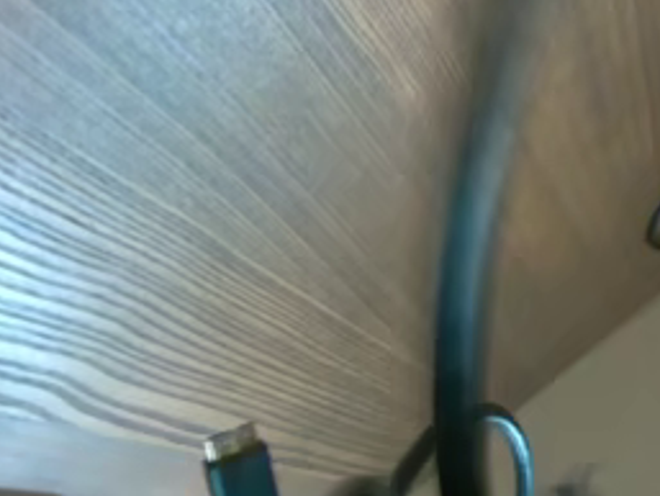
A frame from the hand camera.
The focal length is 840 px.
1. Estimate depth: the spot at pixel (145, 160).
About 15.3 in.
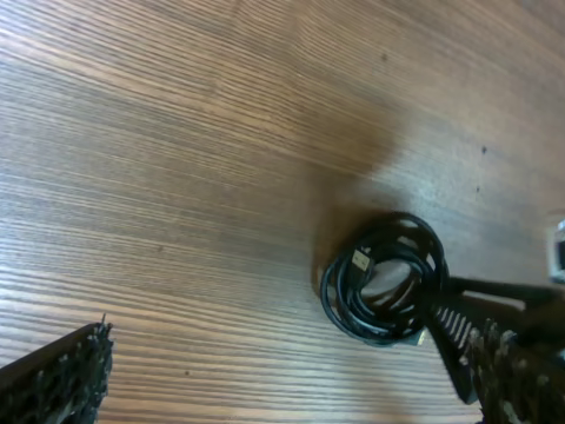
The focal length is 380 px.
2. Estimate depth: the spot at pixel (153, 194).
About 9.6 in.
